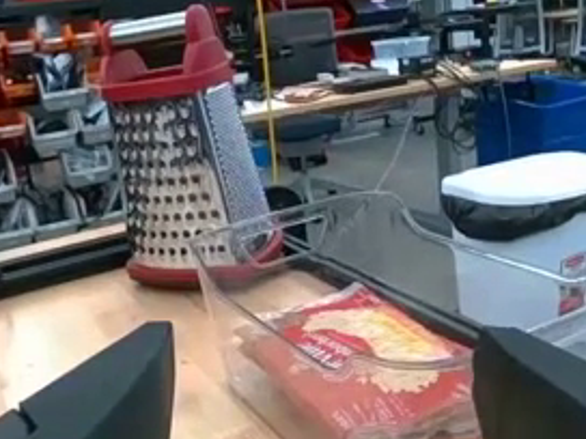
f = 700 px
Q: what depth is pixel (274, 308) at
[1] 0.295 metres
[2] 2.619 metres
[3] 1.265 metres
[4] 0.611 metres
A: [4]
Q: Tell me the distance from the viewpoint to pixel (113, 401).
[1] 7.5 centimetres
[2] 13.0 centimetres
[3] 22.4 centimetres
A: [1]
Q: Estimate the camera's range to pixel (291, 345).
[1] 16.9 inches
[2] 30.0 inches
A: [1]
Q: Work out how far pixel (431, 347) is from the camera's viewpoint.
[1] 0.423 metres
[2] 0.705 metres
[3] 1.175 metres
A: [1]
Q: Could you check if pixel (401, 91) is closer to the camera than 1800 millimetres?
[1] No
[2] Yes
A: [1]
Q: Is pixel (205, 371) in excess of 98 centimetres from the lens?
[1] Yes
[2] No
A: [2]
